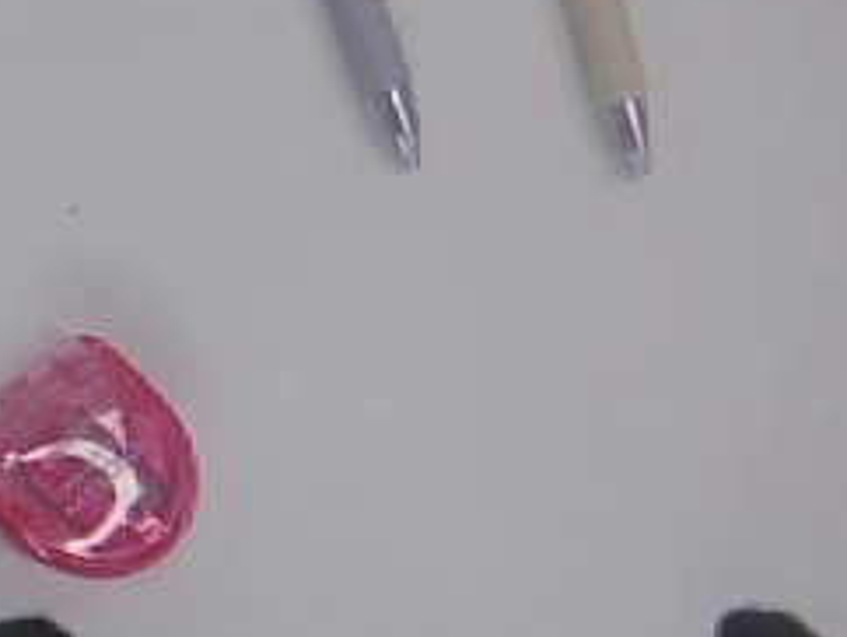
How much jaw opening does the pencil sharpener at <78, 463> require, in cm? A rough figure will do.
4 cm
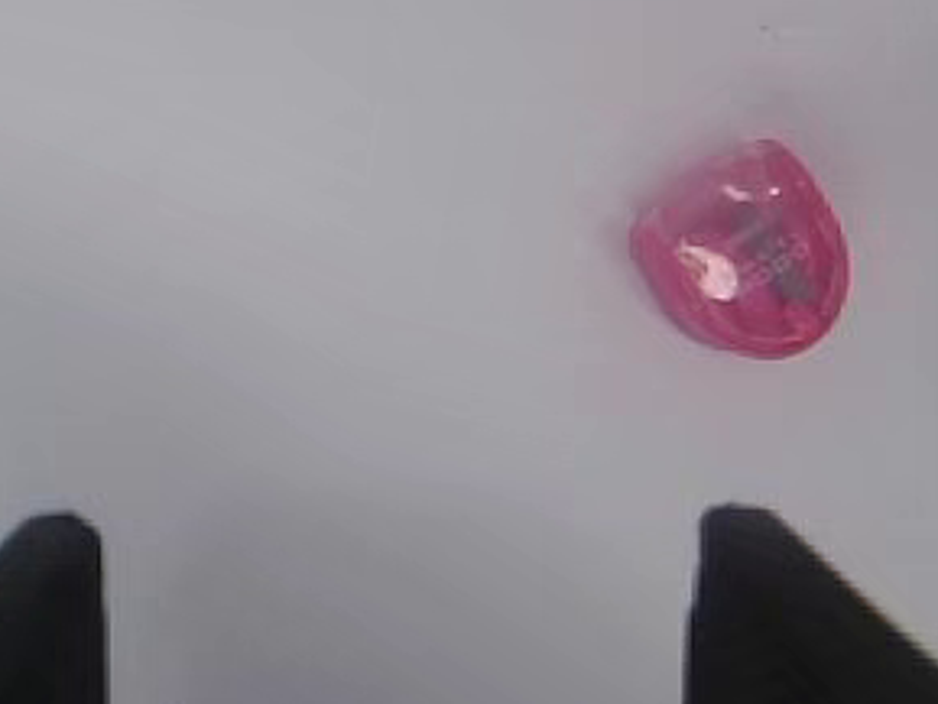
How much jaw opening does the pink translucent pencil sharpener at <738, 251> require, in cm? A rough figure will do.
4 cm
